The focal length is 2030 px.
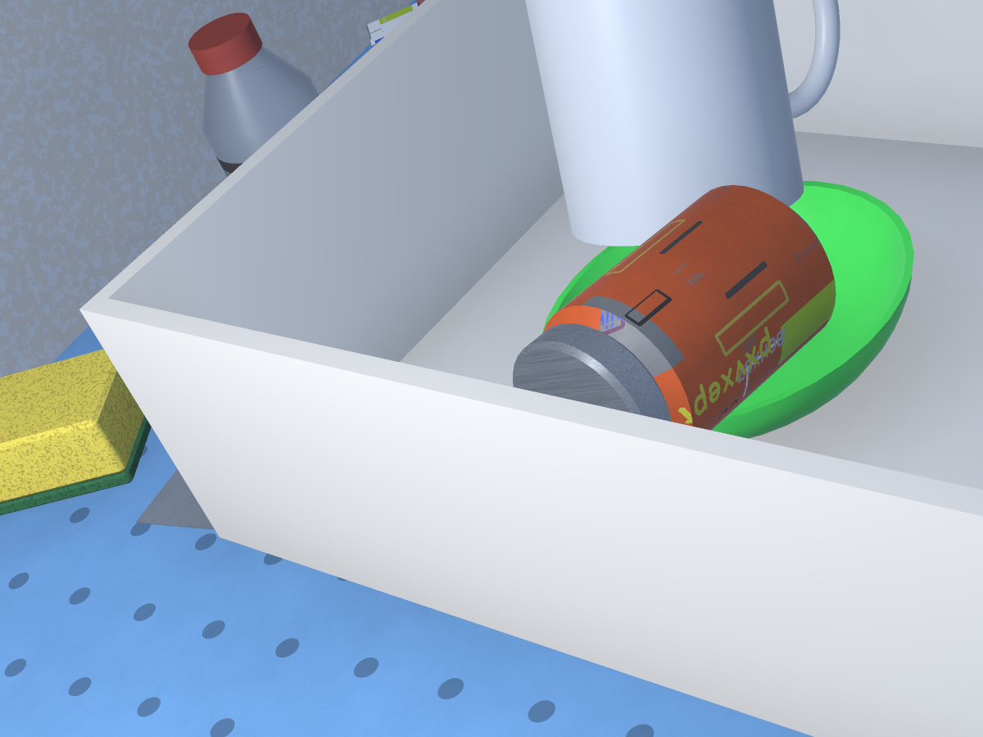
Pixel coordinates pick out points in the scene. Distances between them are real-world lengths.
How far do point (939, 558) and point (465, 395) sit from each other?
0.163 m

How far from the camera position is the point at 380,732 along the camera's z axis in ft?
2.290

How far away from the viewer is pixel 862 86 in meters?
0.851

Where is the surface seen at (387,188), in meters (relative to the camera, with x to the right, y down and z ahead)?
(-0.044, -0.075, 0.849)

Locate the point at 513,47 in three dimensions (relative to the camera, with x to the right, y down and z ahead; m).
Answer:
(0.010, -0.141, 0.890)

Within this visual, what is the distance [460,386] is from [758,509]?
0.366ft

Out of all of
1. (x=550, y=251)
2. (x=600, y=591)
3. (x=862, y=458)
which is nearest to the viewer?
(x=600, y=591)

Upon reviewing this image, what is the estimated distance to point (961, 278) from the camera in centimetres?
76.8

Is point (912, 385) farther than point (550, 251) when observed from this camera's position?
No

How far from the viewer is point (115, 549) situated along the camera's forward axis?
2.777ft

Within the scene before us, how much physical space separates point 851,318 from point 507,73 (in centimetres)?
21.1

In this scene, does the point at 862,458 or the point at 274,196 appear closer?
the point at 862,458

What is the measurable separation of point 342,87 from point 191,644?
0.231 meters

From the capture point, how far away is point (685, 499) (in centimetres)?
57.7

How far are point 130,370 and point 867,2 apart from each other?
32.8cm

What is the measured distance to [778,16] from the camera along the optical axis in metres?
0.854

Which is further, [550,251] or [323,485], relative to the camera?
[550,251]

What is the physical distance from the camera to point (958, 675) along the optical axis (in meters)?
0.550

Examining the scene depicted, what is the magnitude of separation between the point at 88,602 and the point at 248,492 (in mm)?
99

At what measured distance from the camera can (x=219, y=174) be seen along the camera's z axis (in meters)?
1.449

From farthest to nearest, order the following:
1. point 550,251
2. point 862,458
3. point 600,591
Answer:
1. point 550,251
2. point 862,458
3. point 600,591

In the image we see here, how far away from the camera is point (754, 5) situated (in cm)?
73.6

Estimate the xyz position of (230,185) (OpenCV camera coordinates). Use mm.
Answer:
(-102, -71, 792)
